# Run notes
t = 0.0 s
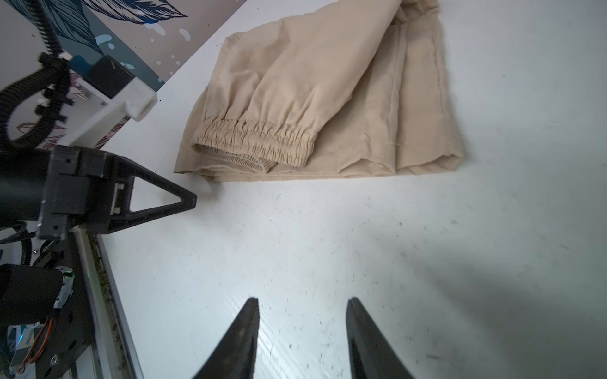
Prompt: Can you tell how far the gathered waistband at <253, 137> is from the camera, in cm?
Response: Around 24.8 cm.

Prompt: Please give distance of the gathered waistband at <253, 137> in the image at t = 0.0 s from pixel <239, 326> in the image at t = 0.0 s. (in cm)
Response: Around 20.3 cm.

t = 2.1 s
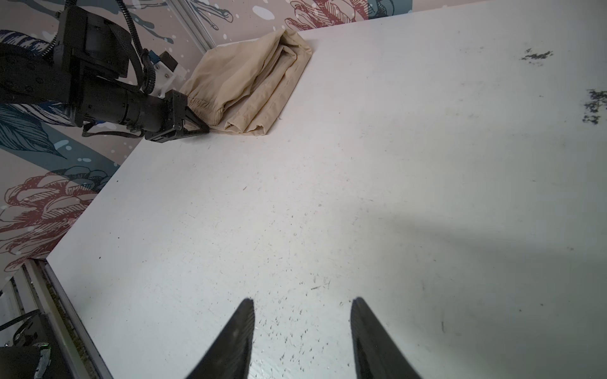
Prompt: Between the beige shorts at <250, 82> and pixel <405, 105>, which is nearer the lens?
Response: Pixel <405, 105>.

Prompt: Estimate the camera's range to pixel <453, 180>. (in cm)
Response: Around 24.0 cm.

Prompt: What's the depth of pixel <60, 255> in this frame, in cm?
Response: Around 46.2 cm.

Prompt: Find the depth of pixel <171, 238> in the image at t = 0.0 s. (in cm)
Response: Around 27.8 cm.

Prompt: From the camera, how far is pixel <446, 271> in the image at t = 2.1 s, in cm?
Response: Around 20.3 cm.

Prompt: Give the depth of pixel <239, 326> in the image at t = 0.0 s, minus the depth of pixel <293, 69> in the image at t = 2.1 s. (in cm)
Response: -37.3 cm.

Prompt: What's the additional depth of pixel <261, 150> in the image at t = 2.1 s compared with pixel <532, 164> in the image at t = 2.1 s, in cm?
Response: Around 16.3 cm.

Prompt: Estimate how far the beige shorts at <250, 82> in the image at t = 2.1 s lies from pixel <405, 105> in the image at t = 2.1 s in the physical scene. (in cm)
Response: Around 30.4 cm.

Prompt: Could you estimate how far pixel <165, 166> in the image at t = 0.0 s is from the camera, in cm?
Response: Around 34.6 cm.

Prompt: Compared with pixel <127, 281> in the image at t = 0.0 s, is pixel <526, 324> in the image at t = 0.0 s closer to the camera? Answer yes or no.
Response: Yes.

